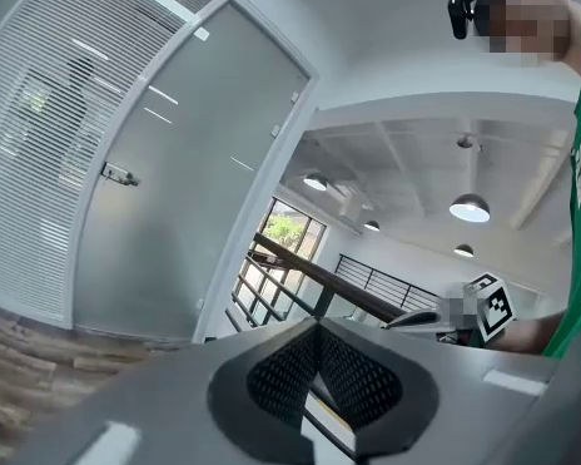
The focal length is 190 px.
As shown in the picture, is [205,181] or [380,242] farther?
[380,242]

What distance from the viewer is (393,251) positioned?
17.659ft

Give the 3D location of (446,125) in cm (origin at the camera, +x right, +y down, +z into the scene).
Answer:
(217.0, -153.9, 191.0)

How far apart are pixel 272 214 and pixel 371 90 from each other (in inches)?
166.97

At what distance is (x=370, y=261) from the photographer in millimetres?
5797

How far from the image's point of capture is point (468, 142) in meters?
1.367

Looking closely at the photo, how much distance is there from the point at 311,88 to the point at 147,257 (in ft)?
5.260

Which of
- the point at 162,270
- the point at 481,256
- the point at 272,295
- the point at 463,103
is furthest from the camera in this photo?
the point at 272,295

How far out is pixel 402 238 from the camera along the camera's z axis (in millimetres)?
5120

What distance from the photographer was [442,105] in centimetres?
76.2

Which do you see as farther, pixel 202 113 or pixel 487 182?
pixel 487 182

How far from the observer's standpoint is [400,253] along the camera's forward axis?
206.33 inches

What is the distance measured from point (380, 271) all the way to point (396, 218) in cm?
176.9

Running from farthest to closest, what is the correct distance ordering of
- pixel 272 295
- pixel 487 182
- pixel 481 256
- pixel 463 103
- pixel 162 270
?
1. pixel 272 295
2. pixel 481 256
3. pixel 487 182
4. pixel 162 270
5. pixel 463 103

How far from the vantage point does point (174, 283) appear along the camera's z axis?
115.1 cm

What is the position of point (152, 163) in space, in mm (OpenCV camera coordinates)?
(-764, -363, 905)

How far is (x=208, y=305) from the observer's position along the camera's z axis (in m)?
1.302

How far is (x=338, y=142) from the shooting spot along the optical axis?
3.450 m

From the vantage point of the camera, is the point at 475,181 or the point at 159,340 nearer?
the point at 159,340

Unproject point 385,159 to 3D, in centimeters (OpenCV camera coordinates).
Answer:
(183.1, -144.5, 326.8)

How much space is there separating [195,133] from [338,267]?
6168 millimetres

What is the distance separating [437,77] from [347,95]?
2.166ft

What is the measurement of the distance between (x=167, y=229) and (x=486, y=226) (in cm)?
594.4
